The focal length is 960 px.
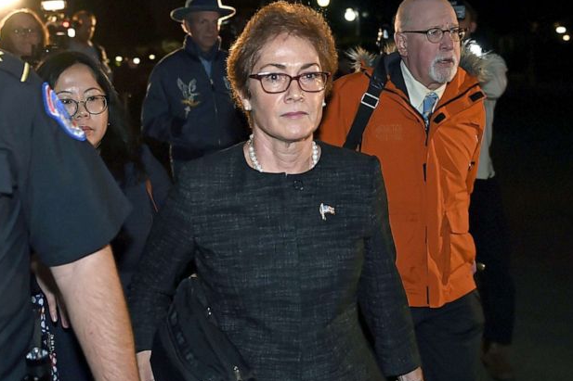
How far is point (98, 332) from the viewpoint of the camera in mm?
2663

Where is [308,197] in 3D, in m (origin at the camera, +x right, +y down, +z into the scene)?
(0.08, 0.03, 3.27)

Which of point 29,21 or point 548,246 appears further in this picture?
point 548,246

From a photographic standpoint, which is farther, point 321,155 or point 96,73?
point 96,73

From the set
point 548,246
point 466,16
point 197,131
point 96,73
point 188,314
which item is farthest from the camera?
point 548,246

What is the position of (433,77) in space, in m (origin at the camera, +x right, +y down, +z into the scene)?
(0.69, -0.53, 4.56)

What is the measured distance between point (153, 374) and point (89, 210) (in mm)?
872

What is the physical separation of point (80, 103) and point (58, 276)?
180cm

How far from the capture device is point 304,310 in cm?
317

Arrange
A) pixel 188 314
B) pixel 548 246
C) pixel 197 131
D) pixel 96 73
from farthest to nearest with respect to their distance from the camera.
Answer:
pixel 548 246 → pixel 197 131 → pixel 96 73 → pixel 188 314

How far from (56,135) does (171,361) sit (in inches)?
36.7

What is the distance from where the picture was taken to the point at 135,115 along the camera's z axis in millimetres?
15340

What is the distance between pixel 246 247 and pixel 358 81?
5.75ft

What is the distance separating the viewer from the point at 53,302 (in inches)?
154

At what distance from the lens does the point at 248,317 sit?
3183 mm

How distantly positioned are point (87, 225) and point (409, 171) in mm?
2136

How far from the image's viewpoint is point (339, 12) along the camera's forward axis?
54884mm

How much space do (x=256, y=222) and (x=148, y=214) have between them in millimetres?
1281

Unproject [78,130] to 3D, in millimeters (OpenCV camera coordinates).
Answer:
(-603, -175, 2771)

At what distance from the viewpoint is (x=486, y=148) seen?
606 centimetres

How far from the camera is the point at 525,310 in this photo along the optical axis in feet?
26.8

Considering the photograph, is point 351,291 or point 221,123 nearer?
point 351,291

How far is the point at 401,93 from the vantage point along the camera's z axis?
179 inches
